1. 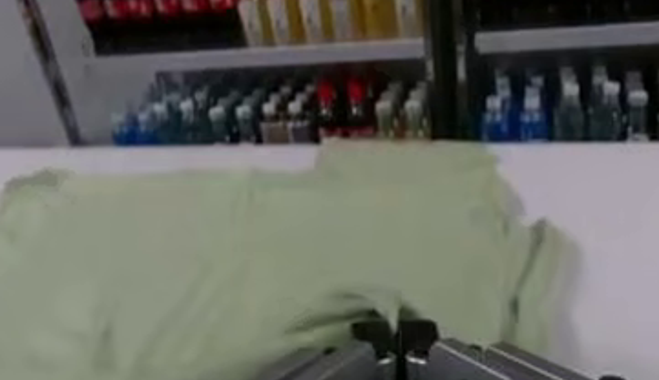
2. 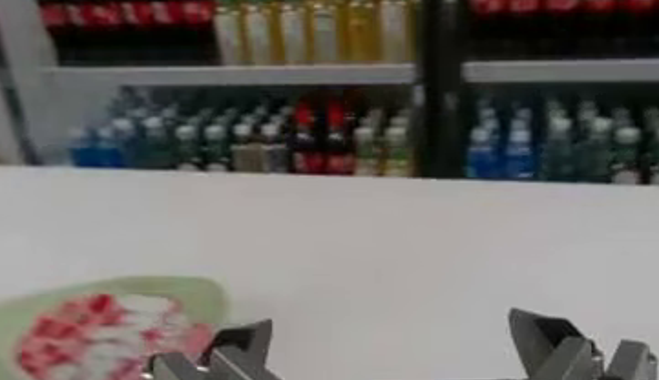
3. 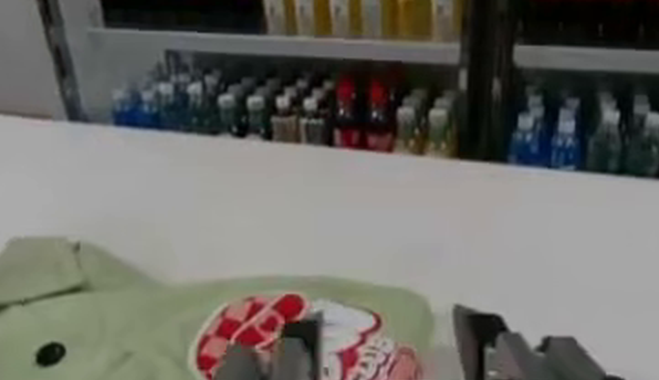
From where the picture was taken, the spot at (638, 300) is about 0.37 m away.
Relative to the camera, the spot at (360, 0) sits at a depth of 1.25 m.
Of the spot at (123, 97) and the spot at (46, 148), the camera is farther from the spot at (123, 97).
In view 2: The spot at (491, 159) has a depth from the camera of 1.28 m.
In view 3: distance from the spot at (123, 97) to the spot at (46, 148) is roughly 0.96 m
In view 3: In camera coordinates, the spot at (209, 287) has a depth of 0.40 m.
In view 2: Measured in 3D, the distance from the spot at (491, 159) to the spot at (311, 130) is 0.41 m.
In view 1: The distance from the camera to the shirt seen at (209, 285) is 0.49 m.
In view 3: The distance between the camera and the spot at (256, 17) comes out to 1.36 m.
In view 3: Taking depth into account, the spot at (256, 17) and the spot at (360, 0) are 0.25 m apart.
